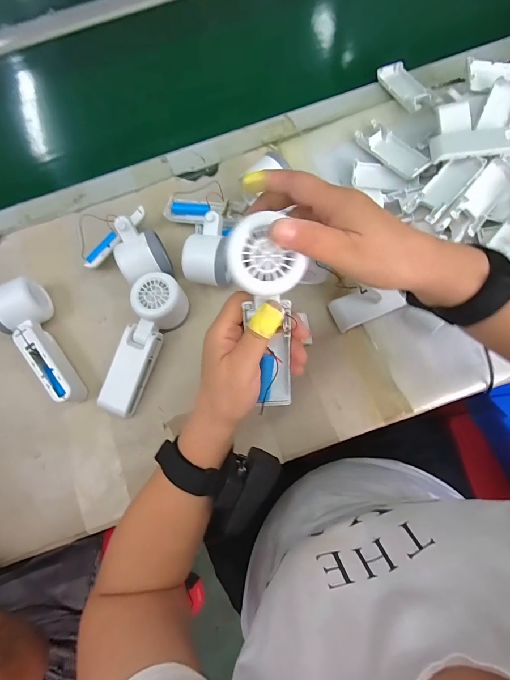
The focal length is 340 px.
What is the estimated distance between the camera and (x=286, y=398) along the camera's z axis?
0.320 meters

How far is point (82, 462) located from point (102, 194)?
35.3 cm

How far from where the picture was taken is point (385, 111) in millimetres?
463

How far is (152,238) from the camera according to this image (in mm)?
398

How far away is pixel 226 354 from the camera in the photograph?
0.855 feet

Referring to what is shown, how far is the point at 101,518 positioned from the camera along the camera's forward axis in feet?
1.234

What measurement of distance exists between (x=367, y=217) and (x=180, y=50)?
55.8cm

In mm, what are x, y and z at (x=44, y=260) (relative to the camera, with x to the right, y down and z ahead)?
(-278, -105, 446)

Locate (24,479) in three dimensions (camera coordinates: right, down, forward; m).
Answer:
(-0.260, 0.157, 0.382)

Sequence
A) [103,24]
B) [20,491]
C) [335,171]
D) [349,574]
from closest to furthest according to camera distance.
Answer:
1. [349,574]
2. [20,491]
3. [335,171]
4. [103,24]

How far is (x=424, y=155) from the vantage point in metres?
0.428

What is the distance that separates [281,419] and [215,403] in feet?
0.482

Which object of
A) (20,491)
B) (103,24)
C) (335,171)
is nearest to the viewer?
(20,491)

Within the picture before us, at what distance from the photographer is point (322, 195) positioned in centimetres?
23.1

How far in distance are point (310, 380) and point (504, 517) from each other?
211 mm

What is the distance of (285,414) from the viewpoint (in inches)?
15.54

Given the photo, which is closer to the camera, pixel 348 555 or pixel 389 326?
pixel 348 555

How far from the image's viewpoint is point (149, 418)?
1.322 feet

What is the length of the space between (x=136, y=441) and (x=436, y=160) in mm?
494

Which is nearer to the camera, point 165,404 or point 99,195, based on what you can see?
point 165,404

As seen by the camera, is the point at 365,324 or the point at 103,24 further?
the point at 103,24

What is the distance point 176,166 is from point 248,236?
0.312 metres

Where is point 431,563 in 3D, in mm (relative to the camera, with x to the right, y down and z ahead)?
(121, 154, 232)
